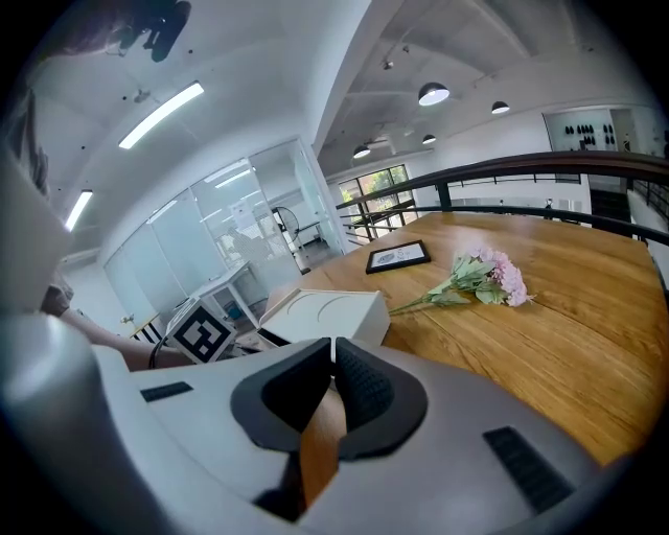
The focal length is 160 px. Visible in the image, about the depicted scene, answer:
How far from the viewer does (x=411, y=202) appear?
6764mm

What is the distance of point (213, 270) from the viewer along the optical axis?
2.38 metres

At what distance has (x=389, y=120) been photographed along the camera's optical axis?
3.94 meters

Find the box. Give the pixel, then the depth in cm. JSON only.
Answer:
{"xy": [325, 315], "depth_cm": 28.0}

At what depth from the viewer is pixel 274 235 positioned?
2.55m

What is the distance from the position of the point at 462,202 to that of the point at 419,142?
2.91m

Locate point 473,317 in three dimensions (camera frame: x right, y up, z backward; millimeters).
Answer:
(237, -94, -216)

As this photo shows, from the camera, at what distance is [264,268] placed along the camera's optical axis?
2.62 metres

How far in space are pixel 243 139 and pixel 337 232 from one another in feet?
7.46

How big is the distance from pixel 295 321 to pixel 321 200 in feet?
8.57

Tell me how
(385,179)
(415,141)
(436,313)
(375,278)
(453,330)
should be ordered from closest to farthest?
(453,330), (436,313), (375,278), (415,141), (385,179)

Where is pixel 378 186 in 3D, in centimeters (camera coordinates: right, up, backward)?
(183.8, 328.6, -627.5)

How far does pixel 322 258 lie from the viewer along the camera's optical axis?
3.62 metres

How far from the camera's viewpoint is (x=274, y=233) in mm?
2540

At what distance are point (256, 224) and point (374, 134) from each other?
187.09 inches

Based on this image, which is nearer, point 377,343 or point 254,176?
point 377,343

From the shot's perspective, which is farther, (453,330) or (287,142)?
(287,142)

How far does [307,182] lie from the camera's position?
9.116 feet
